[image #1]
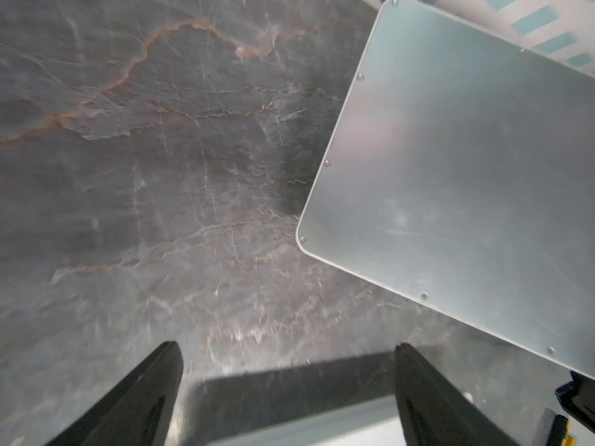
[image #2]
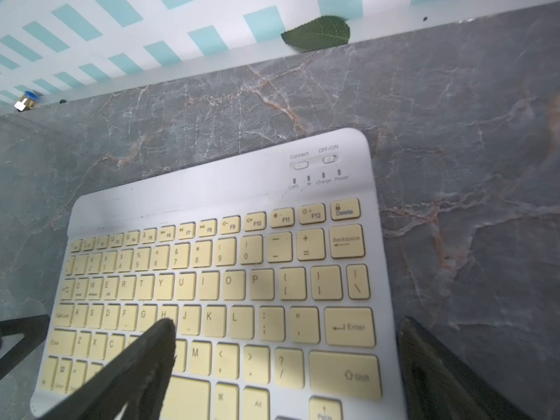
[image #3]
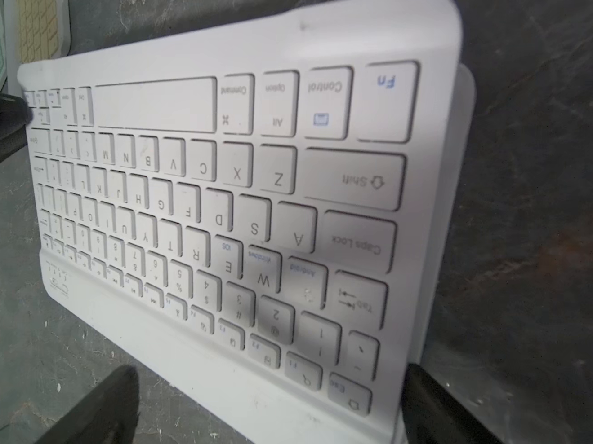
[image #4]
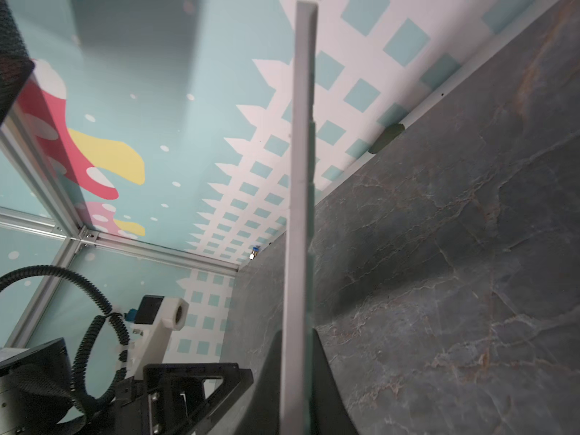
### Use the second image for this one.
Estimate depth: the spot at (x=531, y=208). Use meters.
0.091 m.

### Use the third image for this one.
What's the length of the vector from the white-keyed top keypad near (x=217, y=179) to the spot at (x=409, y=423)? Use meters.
0.098 m.

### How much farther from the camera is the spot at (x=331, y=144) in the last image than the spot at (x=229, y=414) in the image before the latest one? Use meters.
0.208 m.

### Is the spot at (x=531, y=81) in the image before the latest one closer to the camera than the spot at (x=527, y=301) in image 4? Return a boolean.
True

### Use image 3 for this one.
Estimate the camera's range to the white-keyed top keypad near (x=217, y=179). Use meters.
0.116 m.

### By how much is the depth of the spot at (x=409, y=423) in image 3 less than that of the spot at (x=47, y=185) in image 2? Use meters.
0.157 m.

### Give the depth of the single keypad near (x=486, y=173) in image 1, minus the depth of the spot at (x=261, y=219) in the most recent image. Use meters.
-0.375 m.

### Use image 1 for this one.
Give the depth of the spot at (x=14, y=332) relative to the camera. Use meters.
0.103 m.

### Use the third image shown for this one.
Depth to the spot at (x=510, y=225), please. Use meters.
0.109 m.

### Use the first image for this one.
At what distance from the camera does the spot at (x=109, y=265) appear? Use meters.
0.119 m.

